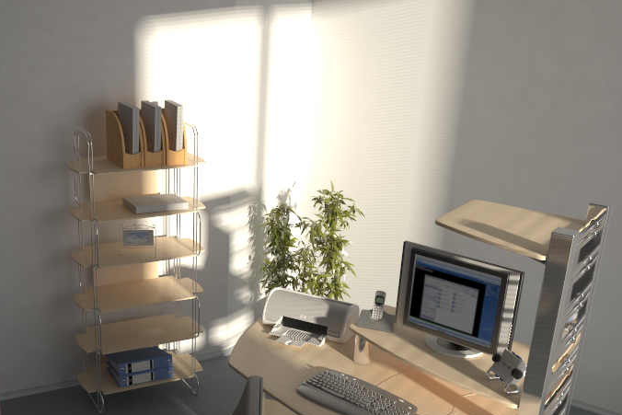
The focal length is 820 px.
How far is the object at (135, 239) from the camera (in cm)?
443.4
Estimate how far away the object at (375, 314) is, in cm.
362.0
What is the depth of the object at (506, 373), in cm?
312.1
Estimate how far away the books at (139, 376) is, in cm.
474.0
